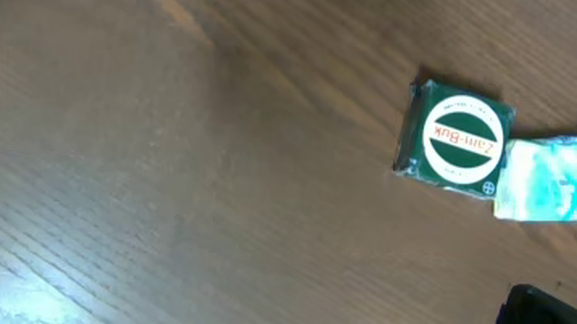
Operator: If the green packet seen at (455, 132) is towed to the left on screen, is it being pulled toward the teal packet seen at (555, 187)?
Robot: no
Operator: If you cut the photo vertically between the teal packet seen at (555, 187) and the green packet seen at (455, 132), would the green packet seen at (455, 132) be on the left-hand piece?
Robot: yes
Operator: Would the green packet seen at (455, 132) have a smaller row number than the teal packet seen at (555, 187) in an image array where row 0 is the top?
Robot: yes
